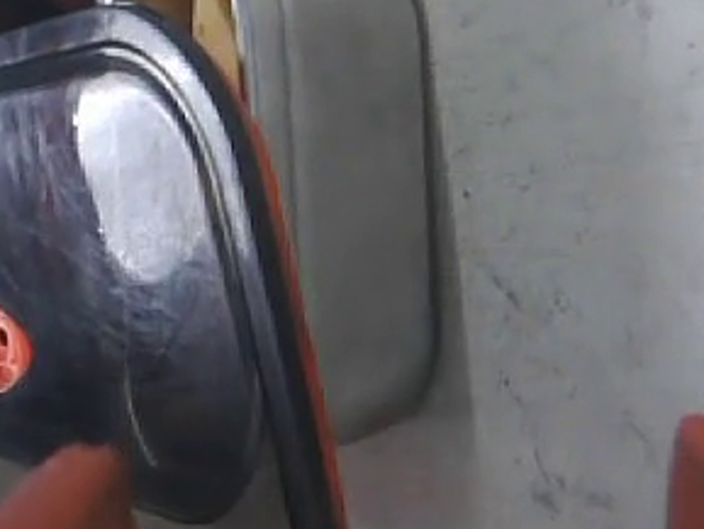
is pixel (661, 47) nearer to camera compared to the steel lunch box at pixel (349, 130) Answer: yes
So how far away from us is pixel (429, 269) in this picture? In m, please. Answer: roughly 0.301 metres
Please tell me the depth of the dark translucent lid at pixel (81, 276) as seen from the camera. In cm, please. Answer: roughly 26.6 centimetres
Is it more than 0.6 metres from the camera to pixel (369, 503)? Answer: no
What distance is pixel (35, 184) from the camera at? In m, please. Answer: roughly 0.275 metres
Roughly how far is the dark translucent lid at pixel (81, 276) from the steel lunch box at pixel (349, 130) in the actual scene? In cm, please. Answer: roughly 6.8 centimetres
